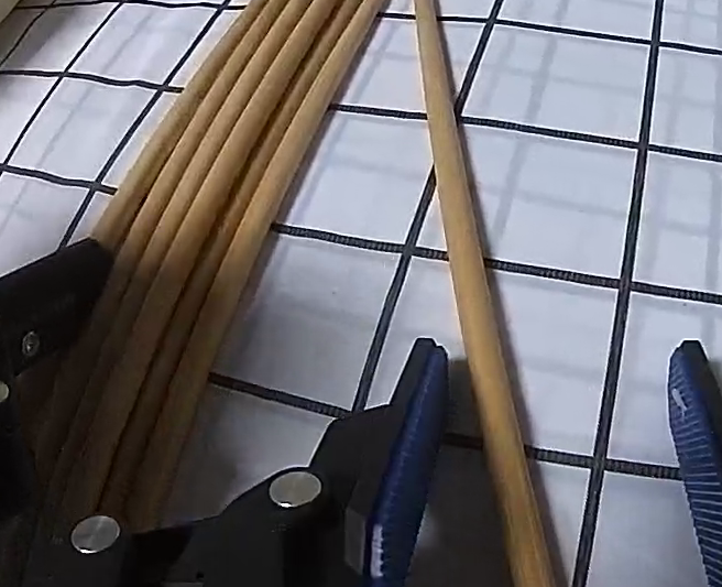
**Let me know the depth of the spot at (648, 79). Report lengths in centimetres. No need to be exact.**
16

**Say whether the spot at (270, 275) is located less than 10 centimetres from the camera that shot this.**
no

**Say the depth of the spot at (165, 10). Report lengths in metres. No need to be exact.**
0.22

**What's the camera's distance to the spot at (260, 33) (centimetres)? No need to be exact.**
19

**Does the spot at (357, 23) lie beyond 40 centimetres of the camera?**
no

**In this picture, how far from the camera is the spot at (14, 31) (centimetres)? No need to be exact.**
24

